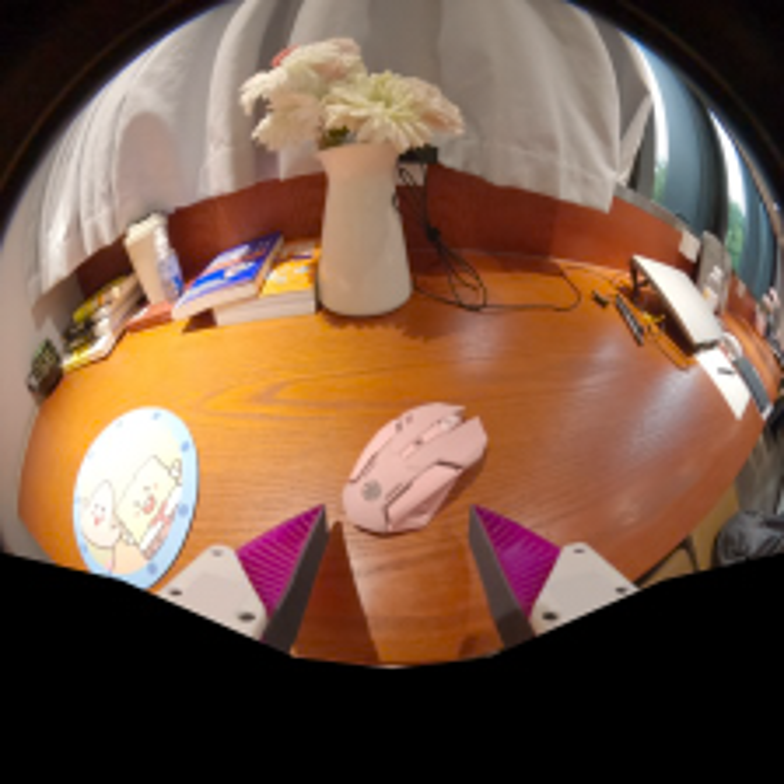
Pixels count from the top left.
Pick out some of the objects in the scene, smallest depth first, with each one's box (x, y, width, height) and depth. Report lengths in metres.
1. pink computer mouse: [343, 402, 143, 130], 0.193 m
2. white vase: [318, 144, 95, 171], 0.337 m
3. book: [172, 231, 112, 87], 0.369 m
4. book: [214, 238, 108, 88], 0.369 m
5. book: [126, 301, 46, 31], 0.386 m

